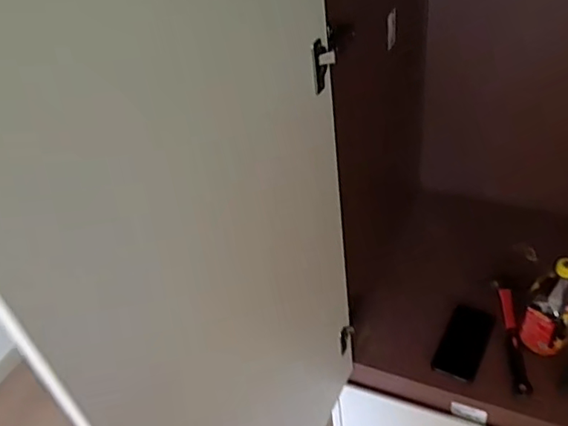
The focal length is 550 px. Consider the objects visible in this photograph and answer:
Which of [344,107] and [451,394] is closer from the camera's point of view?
[451,394]

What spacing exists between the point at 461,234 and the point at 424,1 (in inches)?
21.54

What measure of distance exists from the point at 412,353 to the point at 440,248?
1.080ft

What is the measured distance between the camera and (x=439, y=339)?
1.036m

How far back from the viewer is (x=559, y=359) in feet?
3.288

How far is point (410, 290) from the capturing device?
1.221 metres

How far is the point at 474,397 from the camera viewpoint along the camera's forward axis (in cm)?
98.8

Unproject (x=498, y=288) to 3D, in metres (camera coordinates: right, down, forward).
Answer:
(0.444, 0.156, 1.130)

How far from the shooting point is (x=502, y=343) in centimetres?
102.6

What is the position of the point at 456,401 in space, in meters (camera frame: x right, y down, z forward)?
(0.317, 0.345, 1.002)

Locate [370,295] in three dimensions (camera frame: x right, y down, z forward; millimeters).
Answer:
(188, 179, 1198)

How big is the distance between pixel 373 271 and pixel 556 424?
0.452m

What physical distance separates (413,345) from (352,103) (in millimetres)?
510

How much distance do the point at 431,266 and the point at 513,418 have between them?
0.387 metres

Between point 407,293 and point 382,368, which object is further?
point 407,293

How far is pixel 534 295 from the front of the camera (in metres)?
0.947

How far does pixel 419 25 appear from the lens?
114.6 cm

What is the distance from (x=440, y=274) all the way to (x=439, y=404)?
330 mm

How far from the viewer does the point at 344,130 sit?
118.0 cm

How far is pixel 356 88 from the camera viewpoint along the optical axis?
1.153 meters

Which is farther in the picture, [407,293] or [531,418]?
[407,293]
